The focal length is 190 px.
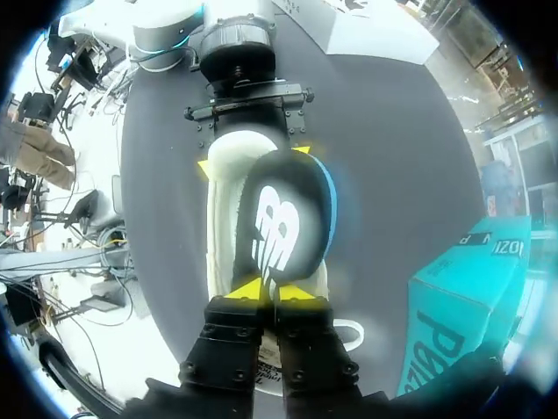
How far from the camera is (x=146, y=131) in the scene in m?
0.223

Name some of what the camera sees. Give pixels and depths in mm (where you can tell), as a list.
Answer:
- sneaker (221, 237): 128 mm
- insole (278, 223)

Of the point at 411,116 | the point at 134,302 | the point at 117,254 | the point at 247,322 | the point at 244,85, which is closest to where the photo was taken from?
the point at 247,322

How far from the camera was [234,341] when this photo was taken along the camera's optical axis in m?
0.061

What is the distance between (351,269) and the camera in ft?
0.698

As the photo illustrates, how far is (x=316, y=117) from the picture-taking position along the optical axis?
0.739ft

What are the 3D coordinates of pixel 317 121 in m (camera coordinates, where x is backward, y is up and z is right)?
(-0.225, 0.117, 0.052)

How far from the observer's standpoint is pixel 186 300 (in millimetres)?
207

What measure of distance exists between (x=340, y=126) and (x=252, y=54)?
0.156 m

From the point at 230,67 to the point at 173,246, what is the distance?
0.716ft

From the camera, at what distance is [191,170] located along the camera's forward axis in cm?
21.9

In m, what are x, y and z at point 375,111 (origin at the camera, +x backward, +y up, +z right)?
(-0.228, 0.150, 0.150)

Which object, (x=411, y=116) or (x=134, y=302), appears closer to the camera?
(x=411, y=116)

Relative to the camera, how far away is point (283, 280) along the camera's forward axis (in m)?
0.101

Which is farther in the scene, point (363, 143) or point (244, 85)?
point (363, 143)

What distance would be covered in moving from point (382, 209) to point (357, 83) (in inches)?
8.05

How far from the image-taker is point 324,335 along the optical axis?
65 mm

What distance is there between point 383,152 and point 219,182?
222mm
